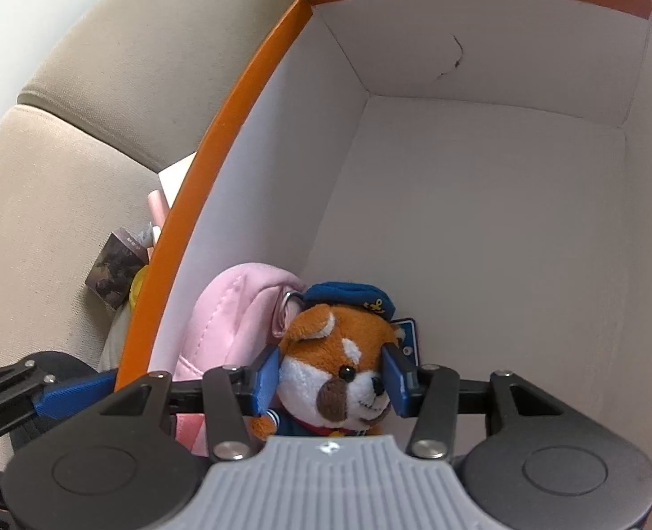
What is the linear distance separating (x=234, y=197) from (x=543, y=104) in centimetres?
20.0

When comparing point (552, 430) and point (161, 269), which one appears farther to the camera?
point (161, 269)

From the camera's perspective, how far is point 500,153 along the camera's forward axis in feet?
0.601

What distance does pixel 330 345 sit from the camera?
0.416 feet

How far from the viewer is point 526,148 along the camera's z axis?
17.5cm

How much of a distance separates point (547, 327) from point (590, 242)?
0.184 feet

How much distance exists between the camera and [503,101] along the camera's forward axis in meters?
0.183

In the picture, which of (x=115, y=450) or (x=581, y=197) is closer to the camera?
(x=115, y=450)

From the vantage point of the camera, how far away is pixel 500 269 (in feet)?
0.550

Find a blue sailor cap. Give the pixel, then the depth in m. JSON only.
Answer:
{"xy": [345, 294], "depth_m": 0.140}

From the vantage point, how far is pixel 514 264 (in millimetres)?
164

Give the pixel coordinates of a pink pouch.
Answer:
[230,321]

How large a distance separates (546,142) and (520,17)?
85 millimetres

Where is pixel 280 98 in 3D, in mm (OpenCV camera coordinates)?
(-27, -94, 172)

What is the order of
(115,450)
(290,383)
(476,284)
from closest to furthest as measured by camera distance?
1. (115,450)
2. (290,383)
3. (476,284)

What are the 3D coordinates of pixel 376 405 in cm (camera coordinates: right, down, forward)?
(1.9, 5.5, 12.3)

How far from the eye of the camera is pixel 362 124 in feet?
0.780

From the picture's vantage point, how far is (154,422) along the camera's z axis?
0.062 meters

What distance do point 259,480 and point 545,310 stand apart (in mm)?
165
